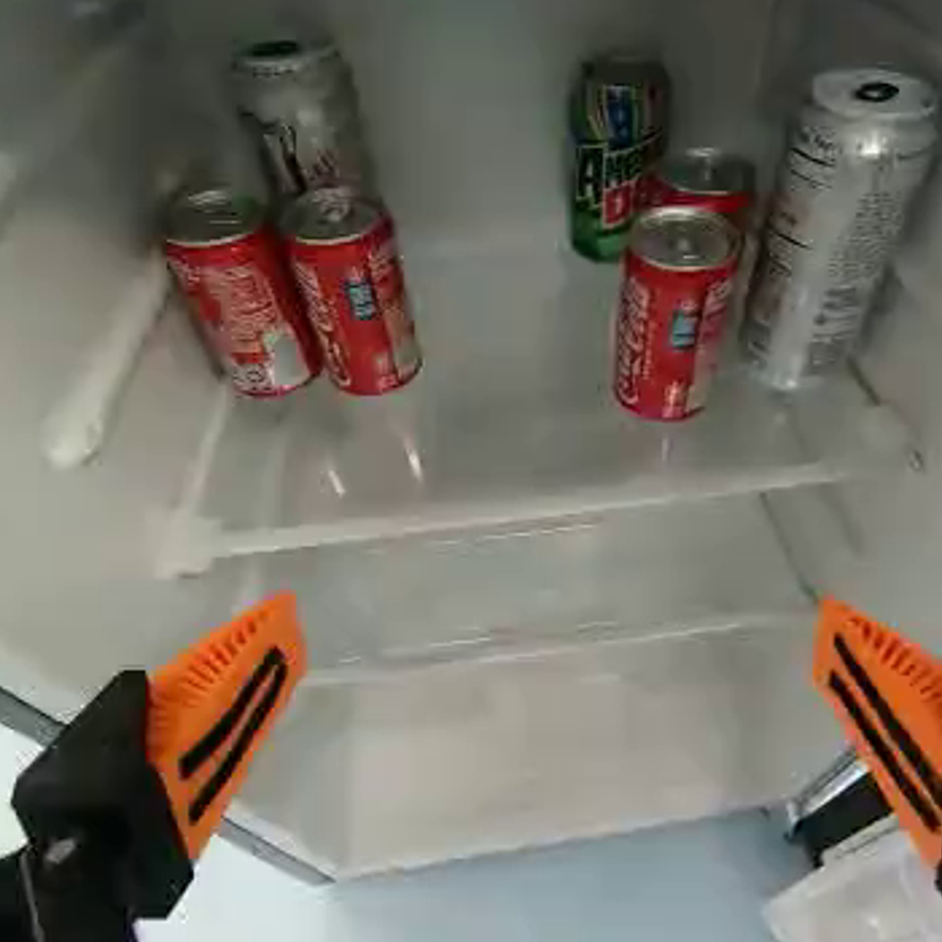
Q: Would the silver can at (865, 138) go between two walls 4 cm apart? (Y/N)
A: N
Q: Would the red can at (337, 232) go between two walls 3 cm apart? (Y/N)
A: N
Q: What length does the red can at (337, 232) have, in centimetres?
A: Estimated 10.9 cm.
